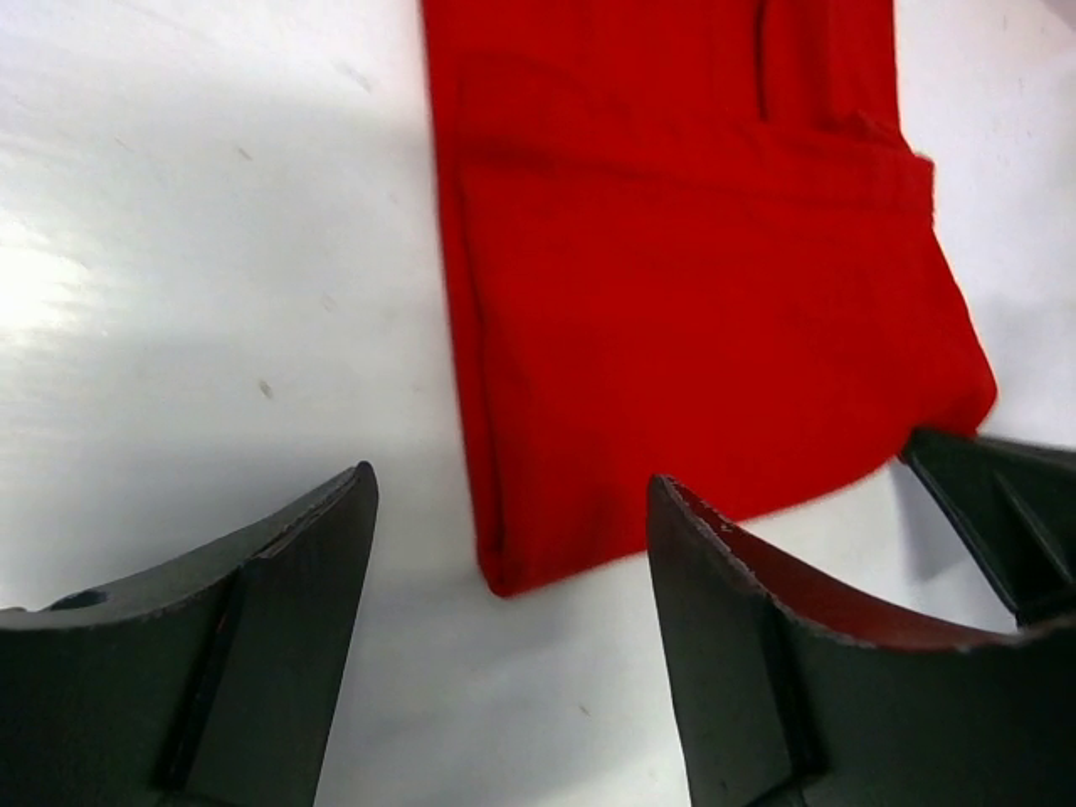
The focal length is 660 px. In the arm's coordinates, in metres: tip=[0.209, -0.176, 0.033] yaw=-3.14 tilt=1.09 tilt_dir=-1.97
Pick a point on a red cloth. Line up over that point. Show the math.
Red cloth: pixel (703, 293)
Where the gripper would land: (456, 481)
Gap right in the image ≈ 0.085 m
Gap up in the image ≈ 0.061 m
Image right, in the arm's axes = (cos(yaw), sin(yaw)) = (cos(-3.14), sin(-3.14)) = (-1.000, -0.002)
Image up, in the arm's axes = (-sin(yaw), cos(yaw)) = (0.002, -1.000)
Move = gap right × image right + gap up × image up = 0.085 × (-1.000, -0.002) + 0.061 × (0.002, -1.000) = (-0.085, -0.061) m
Target = tip + move = (0.209, -0.176) + (-0.085, -0.061) = (0.124, -0.237) m
Distance to move = √((-0.085)² + (-0.061)²) = 0.105 m
Already lined up (within 0.02 m)? 0.105 ≥ 0.02, so no
